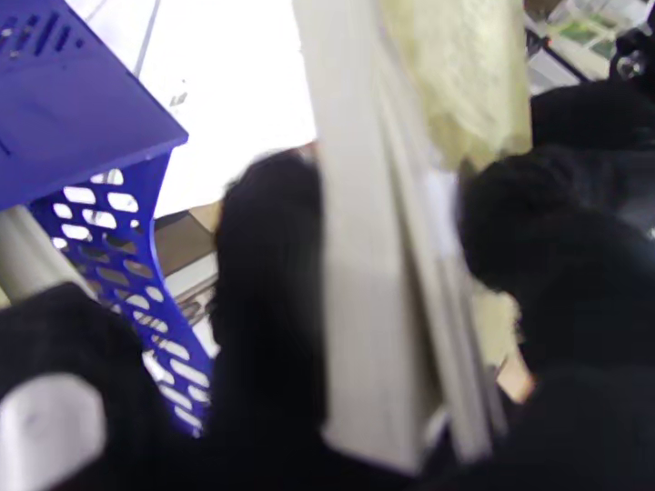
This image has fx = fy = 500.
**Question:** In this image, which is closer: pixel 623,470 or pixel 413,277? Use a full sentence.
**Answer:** Of pixel 623,470 and pixel 413,277, the lower depth value goes to pixel 623,470.

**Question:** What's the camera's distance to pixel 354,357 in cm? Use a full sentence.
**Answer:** From the viewpoint of this photo, pixel 354,357 is 7.5 cm away.

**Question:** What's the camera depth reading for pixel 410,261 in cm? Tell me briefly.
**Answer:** The camera sees pixel 410,261 at a depth of 7.6 cm.

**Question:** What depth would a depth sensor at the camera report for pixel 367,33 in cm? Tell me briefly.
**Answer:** The image puts pixel 367,33 at a depth of 7.5 cm.

